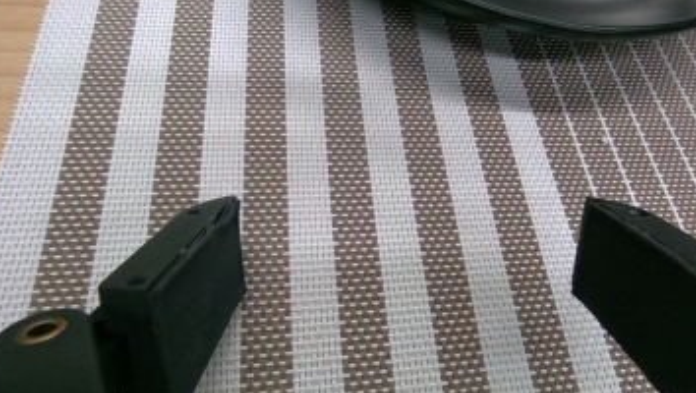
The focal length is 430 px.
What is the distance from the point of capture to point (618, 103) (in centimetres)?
14.2

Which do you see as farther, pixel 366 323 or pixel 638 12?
pixel 638 12

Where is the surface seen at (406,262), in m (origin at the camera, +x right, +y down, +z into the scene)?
(0.015, 0.017, 0.110)

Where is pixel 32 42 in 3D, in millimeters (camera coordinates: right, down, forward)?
(-91, -45, 129)

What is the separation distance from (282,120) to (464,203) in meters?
0.057

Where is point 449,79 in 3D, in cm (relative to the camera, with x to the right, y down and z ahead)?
(3.3, -3.8, 13.8)

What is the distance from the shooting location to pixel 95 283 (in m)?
0.101

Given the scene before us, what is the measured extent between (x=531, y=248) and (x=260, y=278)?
7.3cm

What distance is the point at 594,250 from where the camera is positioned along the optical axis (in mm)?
84

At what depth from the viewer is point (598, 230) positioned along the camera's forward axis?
8.2cm

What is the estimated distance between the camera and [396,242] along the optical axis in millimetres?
112

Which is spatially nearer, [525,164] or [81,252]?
[81,252]

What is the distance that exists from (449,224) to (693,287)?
60 mm

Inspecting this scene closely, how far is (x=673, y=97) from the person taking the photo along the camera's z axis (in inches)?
5.75

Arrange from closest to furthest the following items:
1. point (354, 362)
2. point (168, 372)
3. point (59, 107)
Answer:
point (168, 372) → point (354, 362) → point (59, 107)

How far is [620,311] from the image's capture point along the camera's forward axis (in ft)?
0.252

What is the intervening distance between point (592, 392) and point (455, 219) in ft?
0.177

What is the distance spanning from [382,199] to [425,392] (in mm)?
49

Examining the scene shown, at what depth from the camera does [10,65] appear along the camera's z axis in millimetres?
124

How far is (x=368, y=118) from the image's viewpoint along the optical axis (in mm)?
128

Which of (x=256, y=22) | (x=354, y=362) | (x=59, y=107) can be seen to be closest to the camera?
(x=354, y=362)

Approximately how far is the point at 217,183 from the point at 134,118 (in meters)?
0.031
